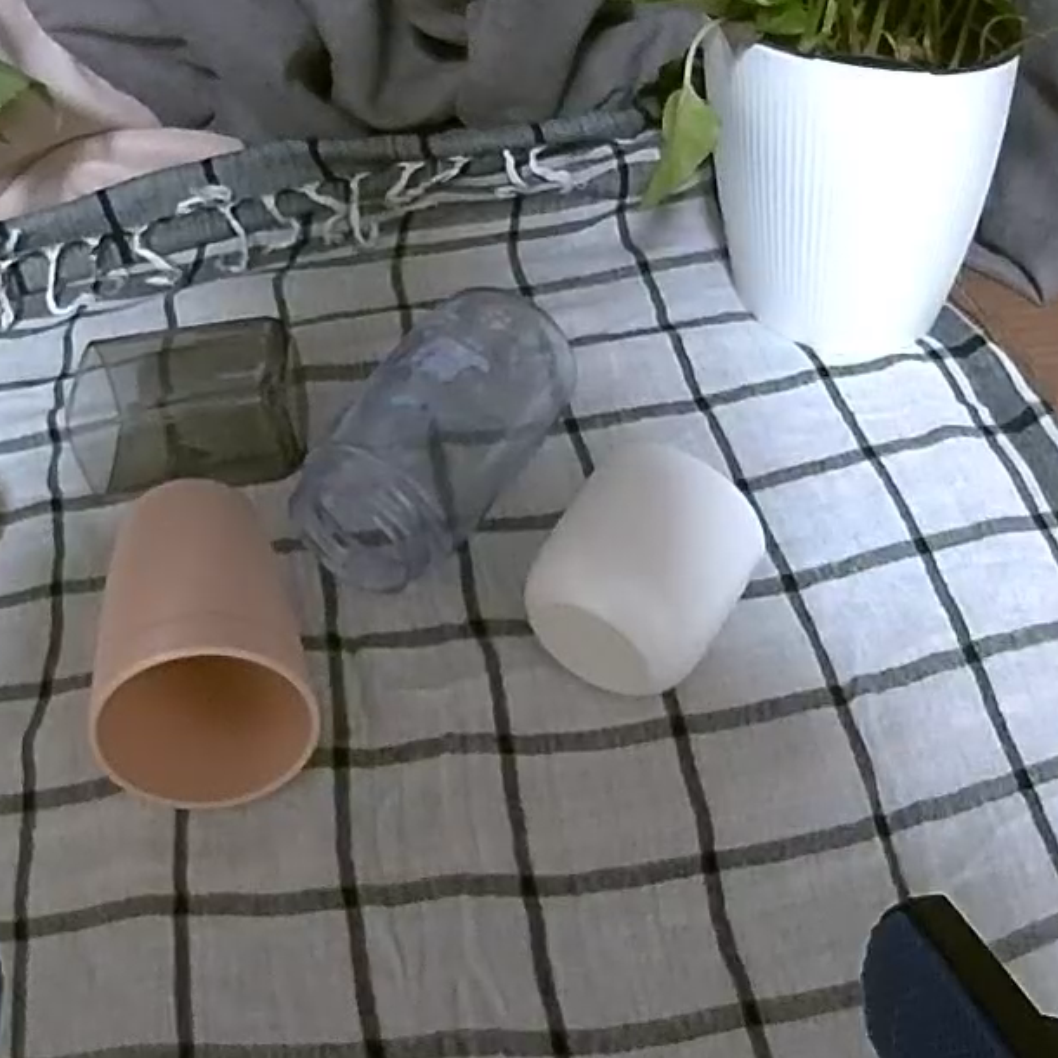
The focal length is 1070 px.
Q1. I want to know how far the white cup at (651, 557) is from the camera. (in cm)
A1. I'd say 33.7 cm.

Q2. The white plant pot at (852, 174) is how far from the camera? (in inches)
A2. Roughly 15.2 in.

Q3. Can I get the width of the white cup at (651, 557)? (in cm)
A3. Around 6.4 cm across.

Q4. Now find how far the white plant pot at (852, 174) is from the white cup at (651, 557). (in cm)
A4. I'd say 19.6 cm.

